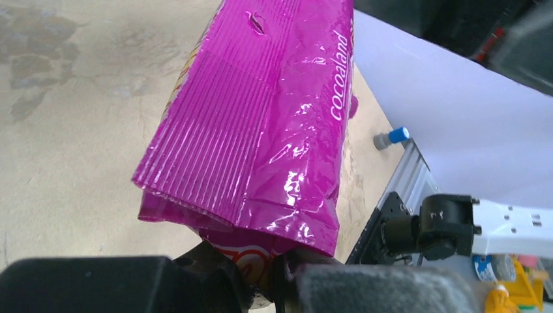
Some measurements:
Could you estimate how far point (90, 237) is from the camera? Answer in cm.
about 23.7 centimeters
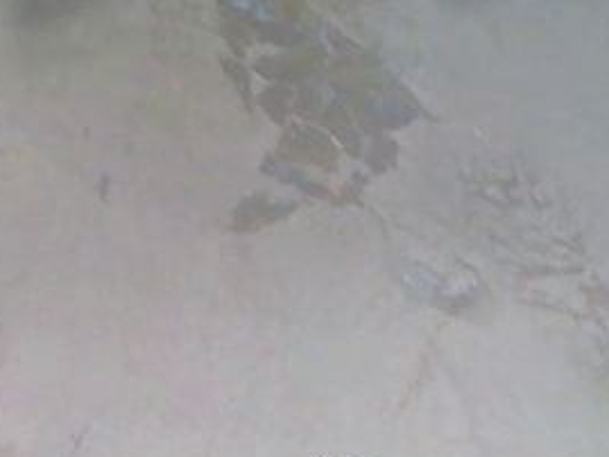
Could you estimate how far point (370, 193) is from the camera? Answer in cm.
about 41.6 centimeters
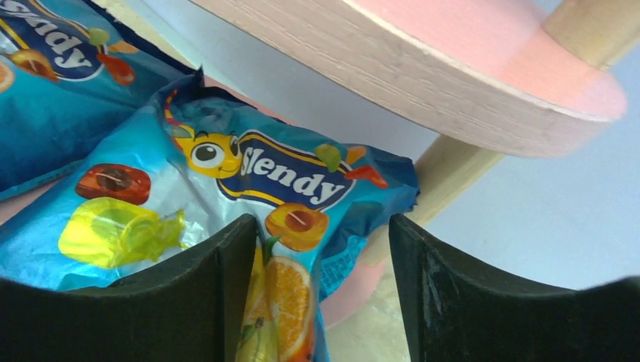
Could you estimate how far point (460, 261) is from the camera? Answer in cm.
about 9.0 centimeters
